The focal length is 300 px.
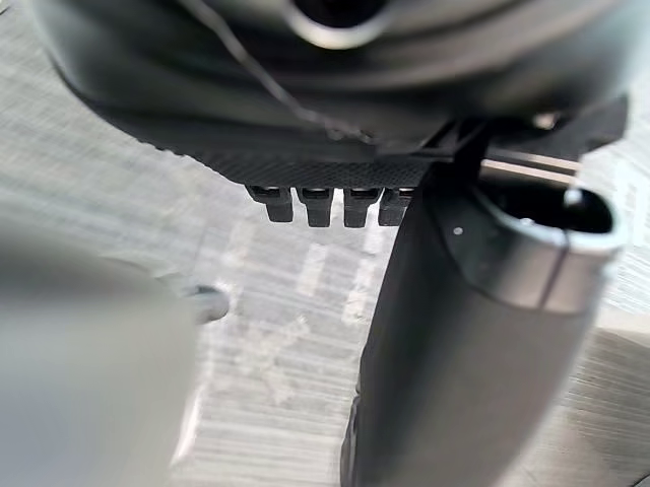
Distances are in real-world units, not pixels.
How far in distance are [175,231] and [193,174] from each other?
115 mm

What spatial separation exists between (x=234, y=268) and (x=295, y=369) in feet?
0.804

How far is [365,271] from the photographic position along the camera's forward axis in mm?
689

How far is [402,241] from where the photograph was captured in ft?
0.212

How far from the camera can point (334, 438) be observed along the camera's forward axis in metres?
0.654

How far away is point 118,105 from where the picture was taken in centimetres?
4.6

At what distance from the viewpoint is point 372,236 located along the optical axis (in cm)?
69.4

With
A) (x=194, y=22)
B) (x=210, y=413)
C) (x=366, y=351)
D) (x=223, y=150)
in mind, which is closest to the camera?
(x=194, y=22)

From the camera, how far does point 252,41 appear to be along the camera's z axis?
3.7 centimetres

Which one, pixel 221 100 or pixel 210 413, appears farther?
pixel 210 413

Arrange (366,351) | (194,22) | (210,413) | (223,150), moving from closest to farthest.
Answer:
(194,22) → (223,150) → (366,351) → (210,413)

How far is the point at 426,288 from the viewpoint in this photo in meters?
0.054

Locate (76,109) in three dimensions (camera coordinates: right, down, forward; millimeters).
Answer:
(-455, -266, 512)

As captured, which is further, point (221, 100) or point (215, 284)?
point (215, 284)

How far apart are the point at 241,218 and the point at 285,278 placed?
15.0 cm

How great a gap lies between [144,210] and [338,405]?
1.805ft

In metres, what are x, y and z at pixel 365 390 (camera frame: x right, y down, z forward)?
(0.007, 0.032, 0.076)

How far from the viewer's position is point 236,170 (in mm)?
70

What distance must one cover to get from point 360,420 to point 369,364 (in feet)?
0.049

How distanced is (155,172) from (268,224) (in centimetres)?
22.0

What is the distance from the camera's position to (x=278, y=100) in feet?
0.147

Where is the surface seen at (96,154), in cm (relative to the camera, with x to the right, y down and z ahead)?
(-42.2, -18.7, 52.0)

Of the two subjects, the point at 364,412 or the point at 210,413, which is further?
the point at 210,413
